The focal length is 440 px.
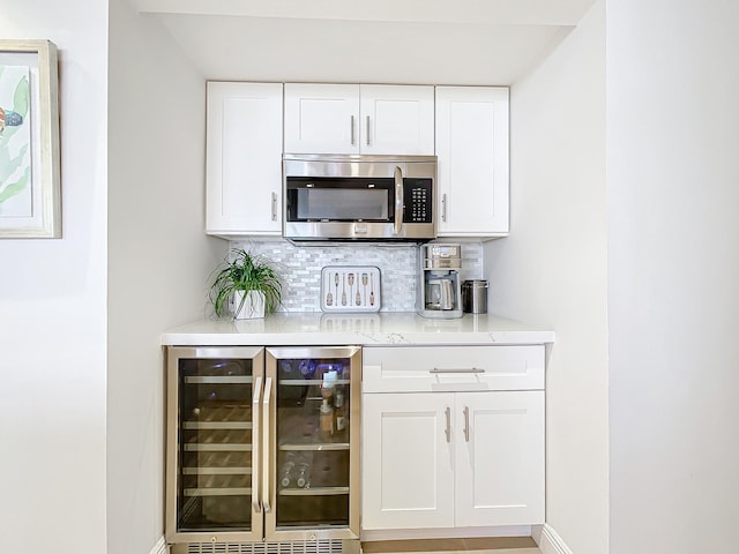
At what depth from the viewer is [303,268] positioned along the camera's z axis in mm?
2611

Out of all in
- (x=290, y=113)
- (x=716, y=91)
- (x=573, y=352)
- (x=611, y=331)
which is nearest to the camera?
(x=716, y=91)

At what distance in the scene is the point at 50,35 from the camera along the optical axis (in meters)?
1.36

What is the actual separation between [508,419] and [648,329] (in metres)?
1.16

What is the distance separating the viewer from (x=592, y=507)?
1.52 meters

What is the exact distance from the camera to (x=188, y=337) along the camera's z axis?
1749mm

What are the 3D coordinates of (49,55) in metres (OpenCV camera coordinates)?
(-0.95, -0.66, 1.32)

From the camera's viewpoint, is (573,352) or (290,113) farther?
(290,113)

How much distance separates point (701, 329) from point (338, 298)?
202 cm

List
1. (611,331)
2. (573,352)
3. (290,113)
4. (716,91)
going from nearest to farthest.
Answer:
(716,91) → (611,331) → (573,352) → (290,113)

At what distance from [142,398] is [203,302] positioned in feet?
2.37

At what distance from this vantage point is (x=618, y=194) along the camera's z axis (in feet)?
3.34

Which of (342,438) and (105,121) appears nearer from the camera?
(105,121)

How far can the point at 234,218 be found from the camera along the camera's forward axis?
7.34 ft

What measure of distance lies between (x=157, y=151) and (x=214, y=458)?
4.12 feet

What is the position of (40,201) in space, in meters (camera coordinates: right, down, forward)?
(-0.99, -0.23, 1.33)

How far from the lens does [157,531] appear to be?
1.71m

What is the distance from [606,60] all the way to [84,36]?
163 centimetres

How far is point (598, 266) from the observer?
148 centimetres

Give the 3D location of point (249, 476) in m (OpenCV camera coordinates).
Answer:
(-0.49, 0.82, 1.83)

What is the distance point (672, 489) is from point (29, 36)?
2.00m

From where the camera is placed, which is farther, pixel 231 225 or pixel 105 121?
pixel 231 225

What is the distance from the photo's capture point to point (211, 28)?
1729mm
